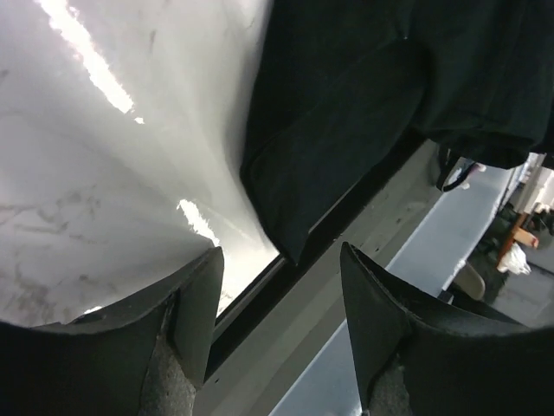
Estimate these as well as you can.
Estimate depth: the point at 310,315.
Roughly 25.4 centimeters
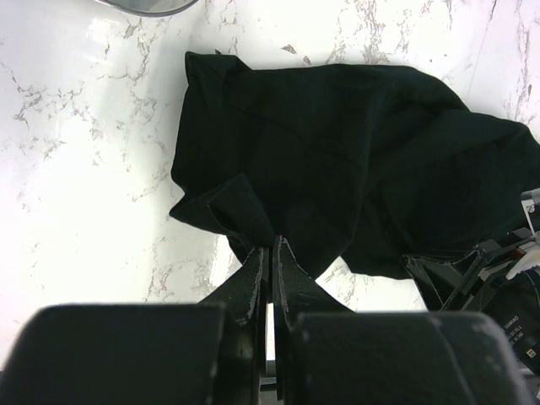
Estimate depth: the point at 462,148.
Roughly 36.9 centimeters
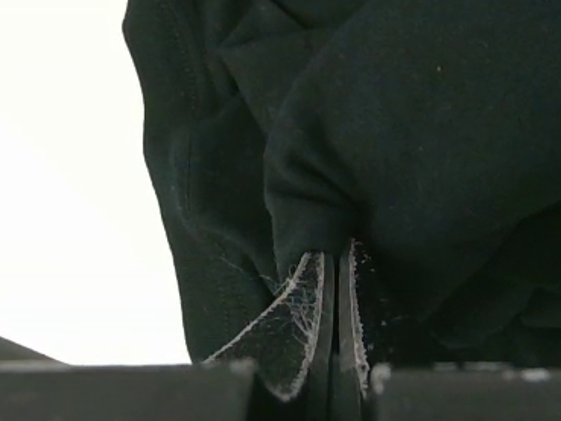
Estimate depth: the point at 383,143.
Roughly 14.0 centimeters
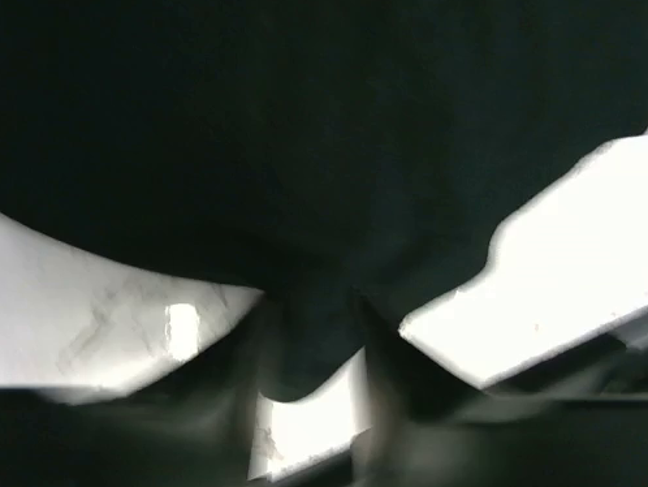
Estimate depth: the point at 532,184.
Roughly 18.8 centimeters
